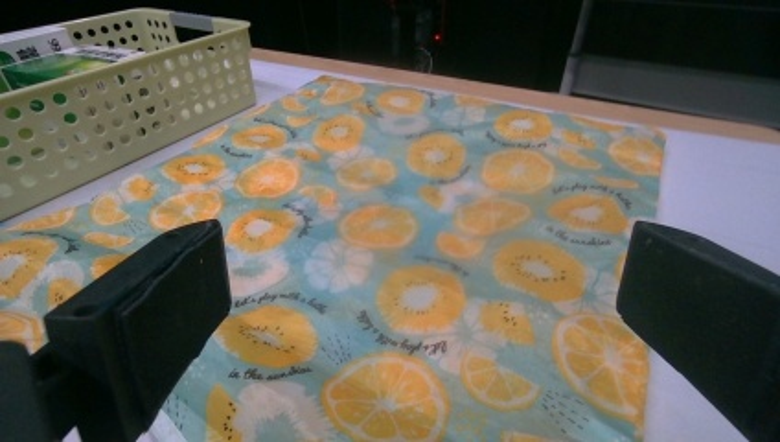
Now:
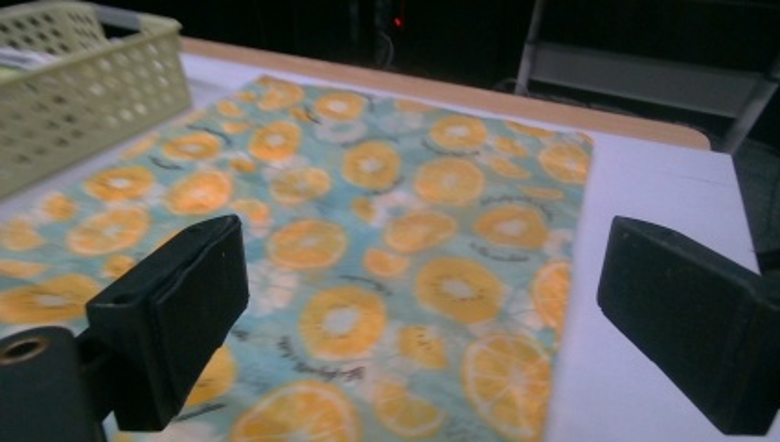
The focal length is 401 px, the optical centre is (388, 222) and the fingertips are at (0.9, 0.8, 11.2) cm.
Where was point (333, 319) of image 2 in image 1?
[412, 296]
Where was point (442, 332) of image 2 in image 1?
[527, 309]
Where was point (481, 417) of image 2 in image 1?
[578, 392]
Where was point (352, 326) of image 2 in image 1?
[431, 303]
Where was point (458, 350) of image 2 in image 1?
[547, 327]
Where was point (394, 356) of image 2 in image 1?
[478, 331]
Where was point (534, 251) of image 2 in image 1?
[615, 236]
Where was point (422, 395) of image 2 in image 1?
[512, 368]
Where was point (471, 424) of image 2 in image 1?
[569, 398]
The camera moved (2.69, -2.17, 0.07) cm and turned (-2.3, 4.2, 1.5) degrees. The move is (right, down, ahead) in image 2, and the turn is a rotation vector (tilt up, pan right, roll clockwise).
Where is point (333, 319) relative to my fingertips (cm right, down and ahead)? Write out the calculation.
In image 1: (412, 296)
Lens distortion: small
With the camera's turn undone = (412, 296) rotated by (2.3, -4.2, -1.5) degrees = (384, 279)
Shift in x = 384 − 333 = 51 px
Pixels from centre = 384 − 388 = -4 px
Depth = (focal length × move right − pixels from centre × move ahead) / shift = (401 × 2.69 − (-4) × 0.07) / 51 = (1078.69 − (-0.28)) / 51 = 1078.97 / 51 = 21.2 cm
Right of the camera = (x − centre x) × depth / focal length = (333 − 388) × 21.2 / 401 = -2.9 cm
Down from the camera = (y − centre y) × depth / focal length = (319 − 222) × 21.2 / 401 = 5.1 cm
From the fingertips = (right, down, depth) − fingertips = (-2.9, 5.1, 21.2) − (0.9, 0.8, 11.2) = (-3.8, 4.3, 10.0) cm
Is that point where the fingertips would close? no
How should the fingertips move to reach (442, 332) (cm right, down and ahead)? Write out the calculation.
In image 1: (527, 309)
Lens distortion: small
With the camera's turn undone = (527, 309) rotated by (2.3, -4.2, -1.5) degrees = (496, 287)
Shift in x = 496 − 442 = 54 px
Pixels from centre = 496 − 388 = 108 px
Depth = (focal length × move right − pixels from centre × move ahead) / shift = (401 × 2.69 − 108 × 0.07) / 54 = (1078.69 − 7.56) / 54 = 1071.13 / 54 = 19.8 cm
Right of the camera = (x − centre x) × depth / focal length = (442 − 388) × 19.8 / 401 = 2.7 cm
Down from the camera = (y − centre y) × depth / focal length = (332 − 222) × 19.8 / 401 = 5.4 cm
From the fingertips = (right, down, depth) − fingertips = (2.7, 5.4, 19.8) − (0.9, 0.8, 11.2) = (1.8, 4.6, 8.6) cm
Is that point where the fingertips would close? no
